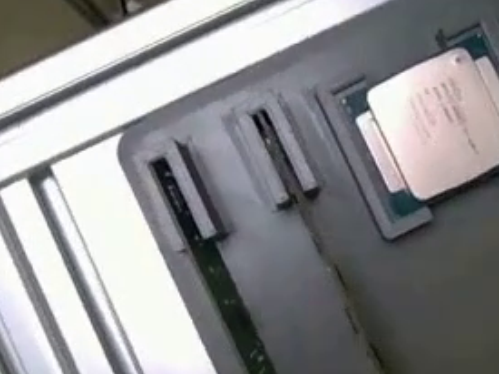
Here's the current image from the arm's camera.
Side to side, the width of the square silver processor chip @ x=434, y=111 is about 1.7 inches.
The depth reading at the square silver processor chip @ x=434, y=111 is 9.2 inches.
